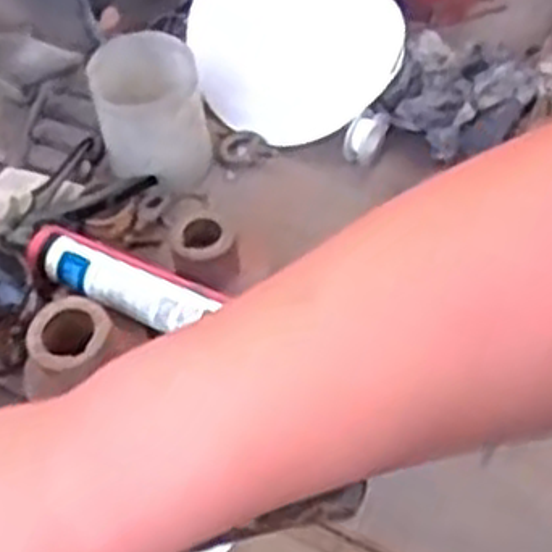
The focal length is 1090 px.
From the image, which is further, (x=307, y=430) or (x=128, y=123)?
(x=128, y=123)

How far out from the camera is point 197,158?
120.9 cm

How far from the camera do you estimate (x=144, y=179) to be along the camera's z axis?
1181 mm

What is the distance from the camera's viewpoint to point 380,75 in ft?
4.242

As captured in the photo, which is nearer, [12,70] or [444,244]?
[444,244]

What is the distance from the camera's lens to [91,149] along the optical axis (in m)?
1.254

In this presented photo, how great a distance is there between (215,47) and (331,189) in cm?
25.7

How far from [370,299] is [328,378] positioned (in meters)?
0.026

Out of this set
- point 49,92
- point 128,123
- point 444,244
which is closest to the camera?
point 444,244

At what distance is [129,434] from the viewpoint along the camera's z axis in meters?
0.323

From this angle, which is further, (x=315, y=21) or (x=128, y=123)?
(x=315, y=21)

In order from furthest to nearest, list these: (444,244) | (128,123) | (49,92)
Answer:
1. (49,92)
2. (128,123)
3. (444,244)

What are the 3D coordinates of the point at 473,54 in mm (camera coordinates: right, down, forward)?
(225, -253, 1224)

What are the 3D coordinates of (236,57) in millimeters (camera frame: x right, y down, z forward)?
(-49, -269, 1336)

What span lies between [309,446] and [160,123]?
869 mm

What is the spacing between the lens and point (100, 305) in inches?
40.54

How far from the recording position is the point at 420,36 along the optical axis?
1.278m

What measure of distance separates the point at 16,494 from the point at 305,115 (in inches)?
41.67

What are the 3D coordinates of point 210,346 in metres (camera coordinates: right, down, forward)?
(-0.019, 0.020, 0.322)

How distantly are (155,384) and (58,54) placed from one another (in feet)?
3.264

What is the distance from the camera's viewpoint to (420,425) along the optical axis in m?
0.316

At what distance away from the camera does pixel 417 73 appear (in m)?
1.214
